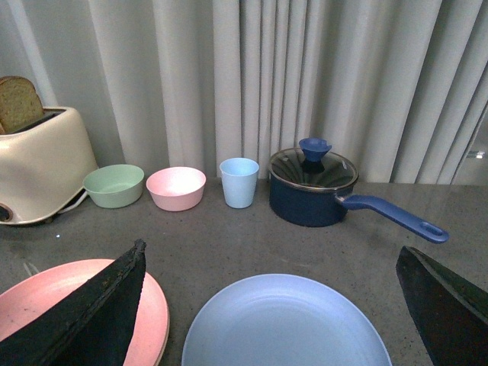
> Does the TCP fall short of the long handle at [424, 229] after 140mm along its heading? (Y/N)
Y.
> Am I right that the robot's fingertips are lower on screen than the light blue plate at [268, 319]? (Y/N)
N.
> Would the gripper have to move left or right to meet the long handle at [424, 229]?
Right.
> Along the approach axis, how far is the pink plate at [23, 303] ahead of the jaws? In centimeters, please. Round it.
18cm.
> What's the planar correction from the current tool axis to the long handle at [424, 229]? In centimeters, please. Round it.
Right by 24cm; down by 19cm.
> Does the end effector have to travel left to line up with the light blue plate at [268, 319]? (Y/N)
N.
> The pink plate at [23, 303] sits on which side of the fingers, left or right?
Left.
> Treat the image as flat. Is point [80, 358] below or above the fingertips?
Below.
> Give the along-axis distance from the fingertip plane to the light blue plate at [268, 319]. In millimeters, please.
173mm.
